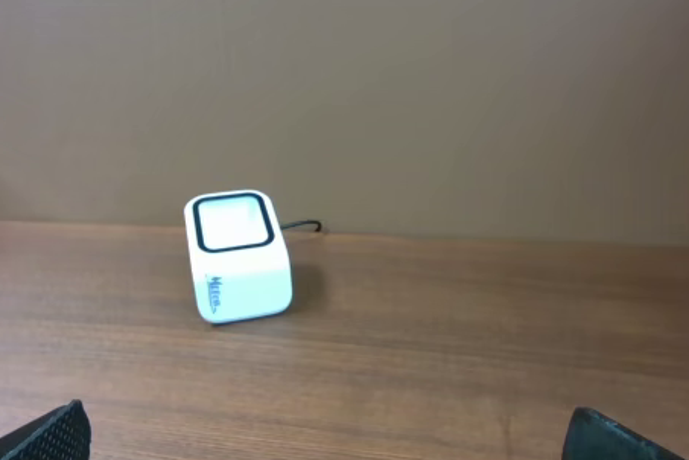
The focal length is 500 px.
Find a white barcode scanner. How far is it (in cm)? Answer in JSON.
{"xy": [238, 250], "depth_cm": 45.6}
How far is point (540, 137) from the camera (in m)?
0.56
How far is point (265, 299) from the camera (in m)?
0.46
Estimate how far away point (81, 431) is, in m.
0.09
